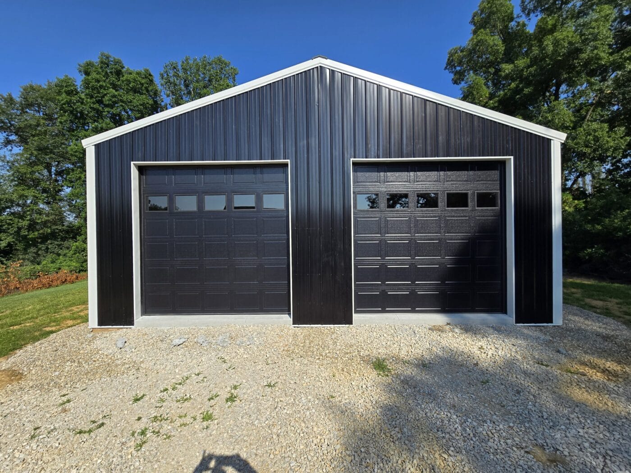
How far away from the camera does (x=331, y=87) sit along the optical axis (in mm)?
5086

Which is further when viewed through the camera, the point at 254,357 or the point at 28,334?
the point at 28,334

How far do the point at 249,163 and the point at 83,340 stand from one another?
4.62 metres

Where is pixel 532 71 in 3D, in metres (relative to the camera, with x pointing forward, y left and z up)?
(10.48, -9.32, 7.09)

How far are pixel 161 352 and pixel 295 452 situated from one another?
10.0 ft

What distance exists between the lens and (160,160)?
16.7 feet

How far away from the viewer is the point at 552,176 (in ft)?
16.1

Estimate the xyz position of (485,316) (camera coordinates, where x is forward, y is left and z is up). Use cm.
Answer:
(503, -350, -166)

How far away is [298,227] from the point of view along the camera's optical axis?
16.7 ft

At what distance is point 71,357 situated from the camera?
3.99 metres

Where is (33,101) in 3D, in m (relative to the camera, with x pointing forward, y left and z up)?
(18.00, 20.86, 10.00)

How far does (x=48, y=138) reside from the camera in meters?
17.2

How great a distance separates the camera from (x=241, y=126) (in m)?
5.11

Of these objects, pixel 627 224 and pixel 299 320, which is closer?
pixel 299 320

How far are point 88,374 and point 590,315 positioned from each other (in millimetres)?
9495

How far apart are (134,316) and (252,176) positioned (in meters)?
3.81

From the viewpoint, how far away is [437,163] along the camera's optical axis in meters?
5.23

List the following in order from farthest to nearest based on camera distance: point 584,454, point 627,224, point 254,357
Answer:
point 627,224 → point 254,357 → point 584,454

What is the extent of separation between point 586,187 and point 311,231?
587 inches

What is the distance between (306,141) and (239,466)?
196 inches

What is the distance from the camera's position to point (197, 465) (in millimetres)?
2049

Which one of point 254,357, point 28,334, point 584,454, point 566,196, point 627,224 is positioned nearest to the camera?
point 584,454

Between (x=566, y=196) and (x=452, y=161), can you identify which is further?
(x=566, y=196)
